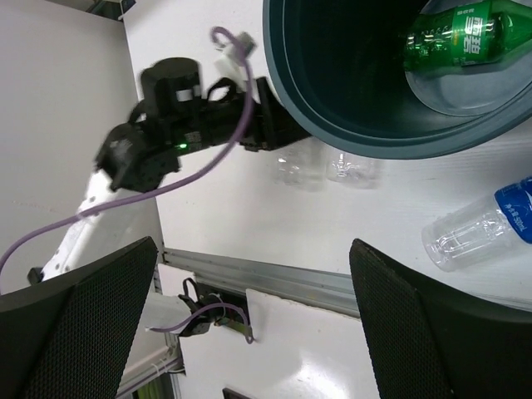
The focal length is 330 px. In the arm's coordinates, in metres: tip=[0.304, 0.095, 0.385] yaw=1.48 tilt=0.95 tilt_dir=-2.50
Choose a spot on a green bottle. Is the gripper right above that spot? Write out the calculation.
Green bottle: at (475, 33)
Spot straight below the gripper: (458, 169)
Error right in the image ≈ 0.010 m
Error up in the image ≈ 0.148 m
Image right, in the arm's axes = (cos(yaw), sin(yaw)) = (cos(1.48), sin(1.48)) = (0.091, 0.996)
Image up, in the arm's axes = (-sin(yaw), cos(yaw)) = (-0.996, 0.091)
Move = error right × image right + error up × image up = 0.010 × (0.091, 0.996) + 0.148 × (-0.996, 0.091) = (-0.146, 0.023) m
Goal = tip + move = (0.304, 0.095) + (-0.146, 0.023) = (0.158, 0.118) m
Length of the move = √((-0.146)² + 0.023²) = 0.148 m
Lined up (within 0.02 m)? 0.148 ≥ 0.02, so no
